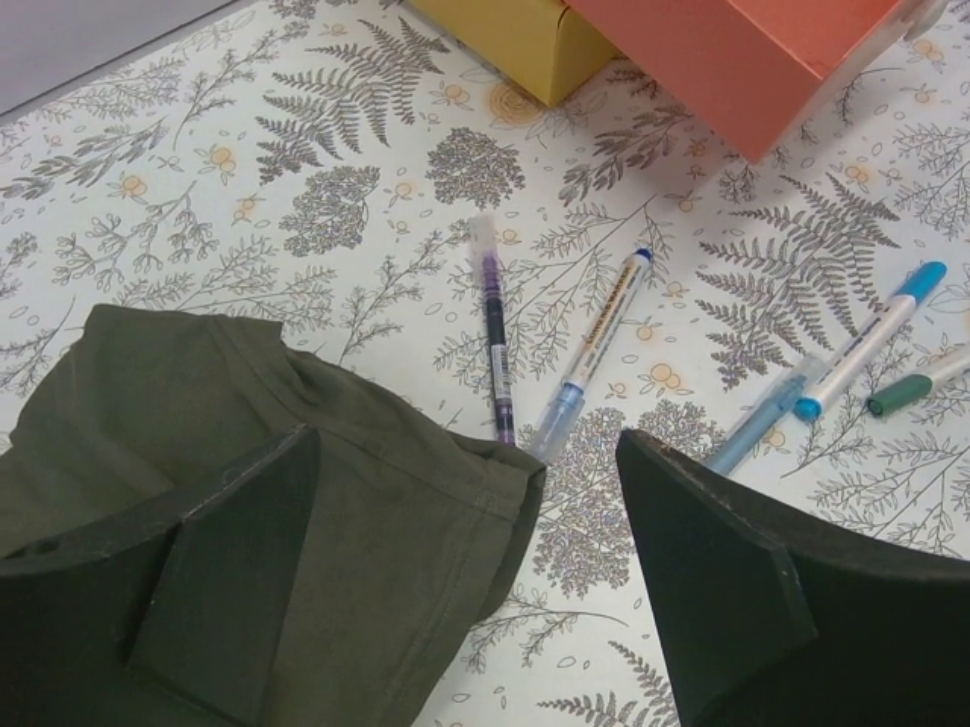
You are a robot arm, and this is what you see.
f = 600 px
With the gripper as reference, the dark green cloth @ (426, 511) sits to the left.
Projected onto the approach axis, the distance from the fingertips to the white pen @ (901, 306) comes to 0.148 meters.
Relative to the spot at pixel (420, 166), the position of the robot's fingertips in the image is lower.
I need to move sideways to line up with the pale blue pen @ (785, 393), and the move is 0.161 meters right.
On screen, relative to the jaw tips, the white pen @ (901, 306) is higher.
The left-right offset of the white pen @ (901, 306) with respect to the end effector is 0.231 meters right.
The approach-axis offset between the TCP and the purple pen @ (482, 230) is 0.200 meters.
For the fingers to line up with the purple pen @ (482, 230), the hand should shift 0.006 meters right.
